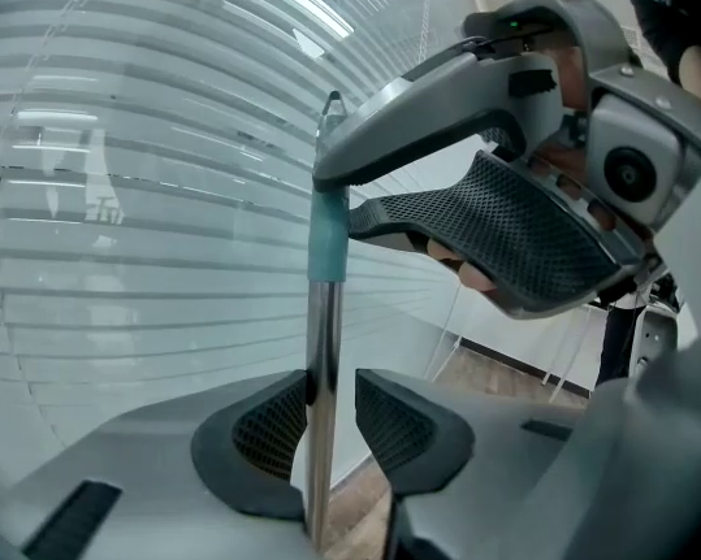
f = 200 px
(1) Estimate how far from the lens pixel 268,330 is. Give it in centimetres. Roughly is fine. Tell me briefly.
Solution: Maybe 16 centimeters.
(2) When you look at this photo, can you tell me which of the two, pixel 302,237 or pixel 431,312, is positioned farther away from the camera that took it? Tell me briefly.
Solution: Pixel 431,312 sits farther back.
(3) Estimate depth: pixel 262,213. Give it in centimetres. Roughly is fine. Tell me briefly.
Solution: It's about 13 centimeters away.
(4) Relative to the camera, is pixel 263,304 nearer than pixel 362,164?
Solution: no
